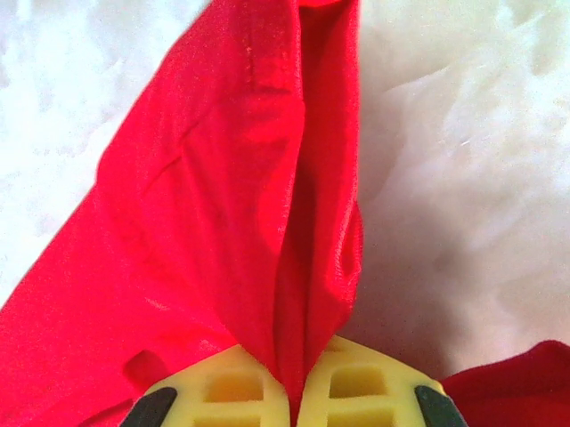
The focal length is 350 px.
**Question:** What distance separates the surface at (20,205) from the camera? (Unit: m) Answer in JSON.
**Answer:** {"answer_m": 0.241}

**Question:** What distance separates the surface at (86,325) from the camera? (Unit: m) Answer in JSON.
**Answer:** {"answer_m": 0.208}

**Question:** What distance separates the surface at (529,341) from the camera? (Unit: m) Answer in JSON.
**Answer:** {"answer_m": 0.130}

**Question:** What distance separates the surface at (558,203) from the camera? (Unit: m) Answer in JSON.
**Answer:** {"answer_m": 0.116}

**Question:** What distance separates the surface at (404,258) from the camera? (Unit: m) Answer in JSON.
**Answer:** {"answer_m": 0.142}

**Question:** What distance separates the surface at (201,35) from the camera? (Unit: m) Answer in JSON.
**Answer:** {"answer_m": 0.144}

